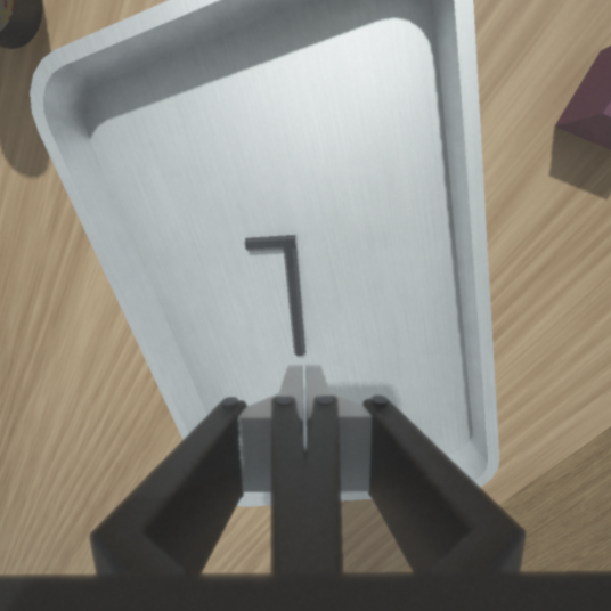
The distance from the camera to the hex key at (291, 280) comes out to 7.5 inches.
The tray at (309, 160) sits 6.8 inches from the camera.
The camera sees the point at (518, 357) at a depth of 8.0 inches.
